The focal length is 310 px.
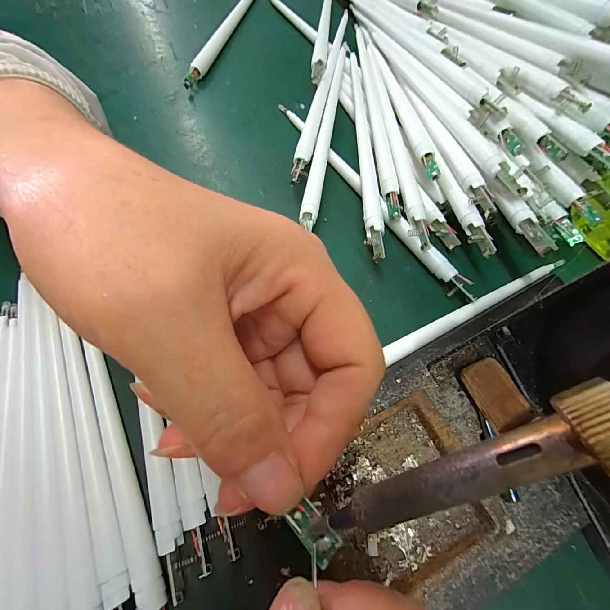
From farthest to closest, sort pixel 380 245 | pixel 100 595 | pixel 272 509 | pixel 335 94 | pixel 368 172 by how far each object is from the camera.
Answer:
1. pixel 335 94
2. pixel 368 172
3. pixel 380 245
4. pixel 100 595
5. pixel 272 509

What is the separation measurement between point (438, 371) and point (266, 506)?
117mm

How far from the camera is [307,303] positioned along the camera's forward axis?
86mm

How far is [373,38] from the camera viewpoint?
0.260 m

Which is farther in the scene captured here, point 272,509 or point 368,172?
point 368,172

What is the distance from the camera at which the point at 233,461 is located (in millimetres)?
66

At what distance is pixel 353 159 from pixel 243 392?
8.22 inches

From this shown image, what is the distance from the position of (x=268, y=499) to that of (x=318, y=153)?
0.216 metres

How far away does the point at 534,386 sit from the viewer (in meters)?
0.153

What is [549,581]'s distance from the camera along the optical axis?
0.458 feet

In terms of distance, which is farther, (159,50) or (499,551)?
(159,50)

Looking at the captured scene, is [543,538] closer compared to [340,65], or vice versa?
[543,538]

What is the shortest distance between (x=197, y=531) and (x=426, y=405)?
0.398 feet

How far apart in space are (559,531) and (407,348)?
0.101m

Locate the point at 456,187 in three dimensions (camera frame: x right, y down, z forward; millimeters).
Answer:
(97, -75, 195)

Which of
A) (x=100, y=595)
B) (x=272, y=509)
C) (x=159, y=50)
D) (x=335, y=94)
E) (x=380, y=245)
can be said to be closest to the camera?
(x=272, y=509)

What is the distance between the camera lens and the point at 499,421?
0.146 metres

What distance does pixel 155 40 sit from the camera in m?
0.281

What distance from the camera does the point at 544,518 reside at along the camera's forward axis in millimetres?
138

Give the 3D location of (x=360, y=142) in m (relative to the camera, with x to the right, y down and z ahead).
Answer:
(0.042, -0.122, 0.229)

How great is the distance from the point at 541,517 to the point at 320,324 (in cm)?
14.7

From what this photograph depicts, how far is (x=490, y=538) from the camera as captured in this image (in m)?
0.133

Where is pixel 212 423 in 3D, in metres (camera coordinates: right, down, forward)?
(-0.019, 0.024, 0.062)
